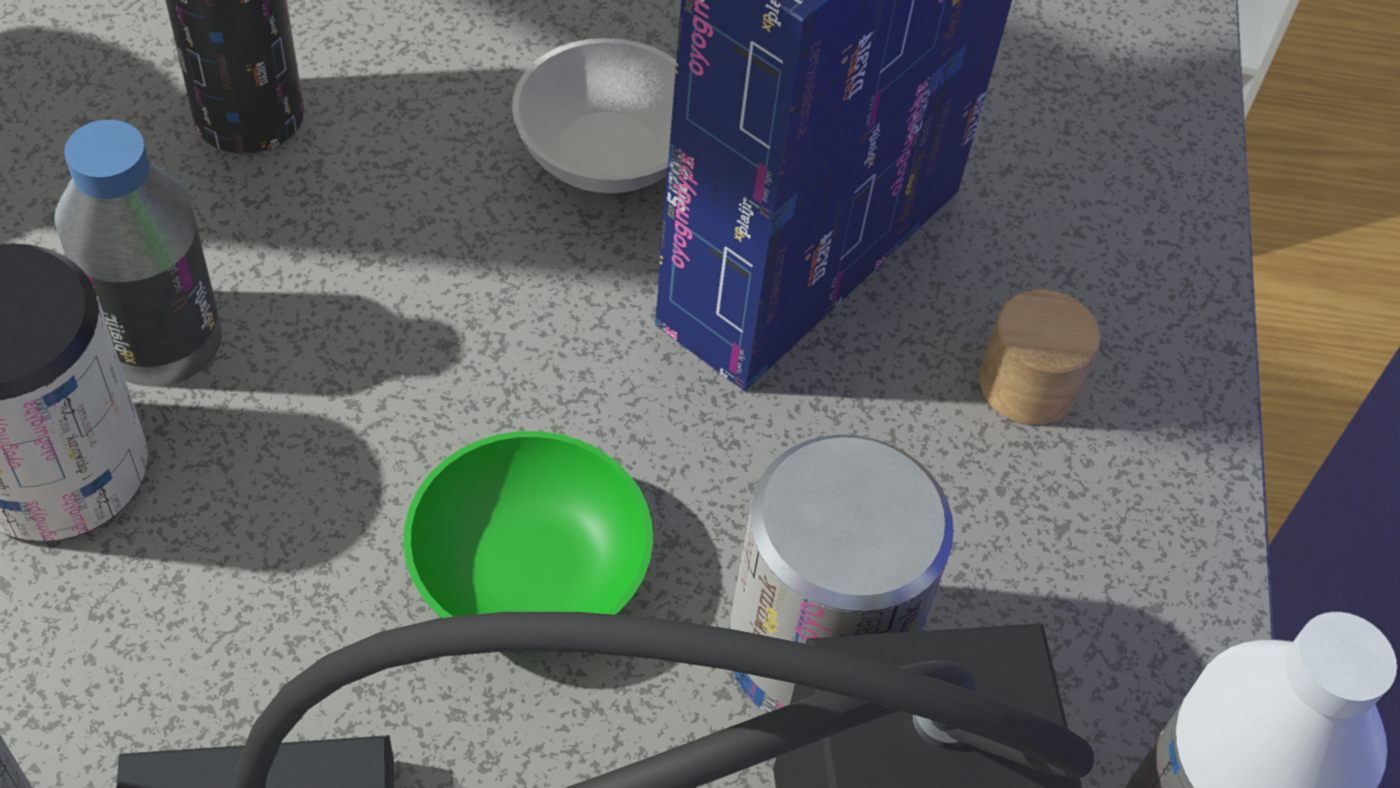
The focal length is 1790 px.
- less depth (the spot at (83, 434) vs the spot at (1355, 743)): spot at (1355, 743)
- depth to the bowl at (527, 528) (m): 0.754
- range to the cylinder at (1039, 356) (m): 0.776
